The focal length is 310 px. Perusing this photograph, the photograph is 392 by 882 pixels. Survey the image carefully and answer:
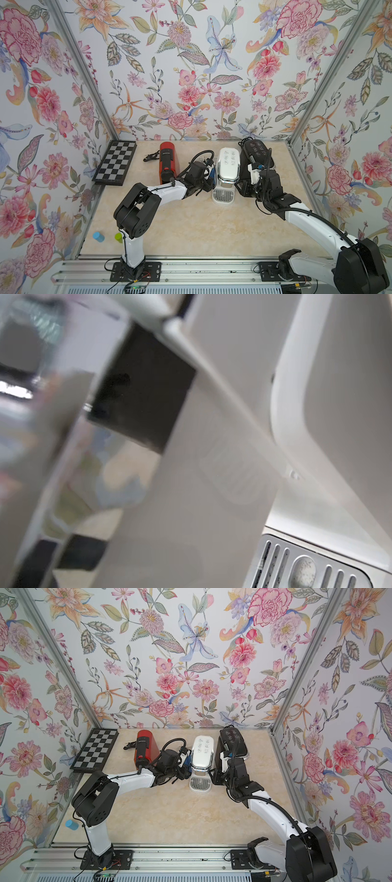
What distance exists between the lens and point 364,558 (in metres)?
0.18

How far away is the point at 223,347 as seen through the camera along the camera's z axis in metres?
0.07

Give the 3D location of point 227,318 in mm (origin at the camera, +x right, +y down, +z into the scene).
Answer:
(7, -23, 67)

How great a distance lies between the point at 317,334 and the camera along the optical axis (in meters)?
0.07

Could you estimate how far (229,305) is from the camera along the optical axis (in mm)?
67

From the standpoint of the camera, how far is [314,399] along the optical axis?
0.08 m

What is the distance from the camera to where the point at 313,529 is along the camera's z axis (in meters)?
0.21

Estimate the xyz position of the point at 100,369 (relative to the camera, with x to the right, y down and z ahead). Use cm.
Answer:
(-1.6, -1.2, 6.4)

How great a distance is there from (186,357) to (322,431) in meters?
0.04

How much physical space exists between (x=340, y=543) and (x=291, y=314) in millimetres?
168

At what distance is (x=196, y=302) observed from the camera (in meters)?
0.06

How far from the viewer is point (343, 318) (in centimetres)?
8.2

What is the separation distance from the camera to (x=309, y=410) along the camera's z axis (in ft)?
0.24

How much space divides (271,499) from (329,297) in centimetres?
5.6

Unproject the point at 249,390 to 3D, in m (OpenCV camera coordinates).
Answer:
(0.013, -0.011, 0.071)
